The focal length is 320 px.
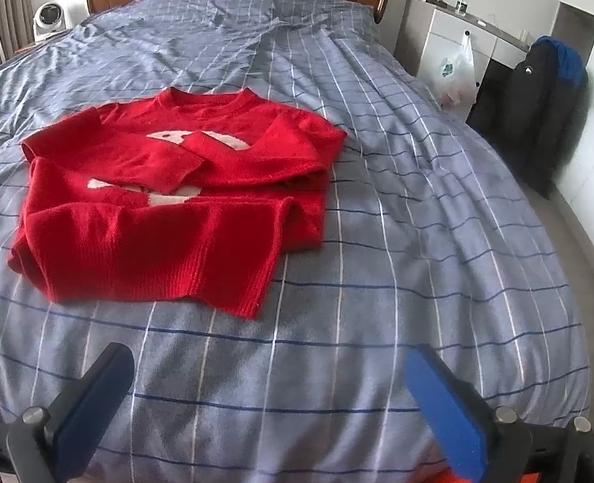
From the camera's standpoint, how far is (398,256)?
0.298m

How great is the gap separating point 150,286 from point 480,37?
1.828 m

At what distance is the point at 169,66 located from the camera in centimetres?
58.6

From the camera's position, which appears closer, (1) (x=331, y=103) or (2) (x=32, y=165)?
(2) (x=32, y=165)

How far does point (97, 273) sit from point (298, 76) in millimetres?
555

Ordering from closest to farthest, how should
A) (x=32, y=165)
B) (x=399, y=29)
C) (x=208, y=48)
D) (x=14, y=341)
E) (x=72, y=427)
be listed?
1. (x=72, y=427)
2. (x=14, y=341)
3. (x=32, y=165)
4. (x=208, y=48)
5. (x=399, y=29)

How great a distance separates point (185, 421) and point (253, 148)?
12.06 inches

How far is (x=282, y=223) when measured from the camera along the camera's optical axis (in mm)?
265

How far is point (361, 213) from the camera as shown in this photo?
334 mm

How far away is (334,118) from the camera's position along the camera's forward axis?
47.5cm

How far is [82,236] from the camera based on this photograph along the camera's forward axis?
213mm

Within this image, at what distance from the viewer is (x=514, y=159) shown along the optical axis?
1.482 m

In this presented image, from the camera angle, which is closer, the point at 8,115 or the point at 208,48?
the point at 8,115

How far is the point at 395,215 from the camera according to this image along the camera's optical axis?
0.347 meters

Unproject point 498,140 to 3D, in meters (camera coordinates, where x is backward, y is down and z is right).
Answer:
(-1.490, -0.575, 1.154)

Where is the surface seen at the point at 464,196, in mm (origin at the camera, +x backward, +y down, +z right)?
(-377, -60, 221)

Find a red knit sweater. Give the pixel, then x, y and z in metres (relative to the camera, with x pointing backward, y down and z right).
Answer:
(170, 214), at (-0.238, -0.022, -0.099)

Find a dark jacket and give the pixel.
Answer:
[538, 105]

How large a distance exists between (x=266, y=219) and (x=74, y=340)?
7.43 inches
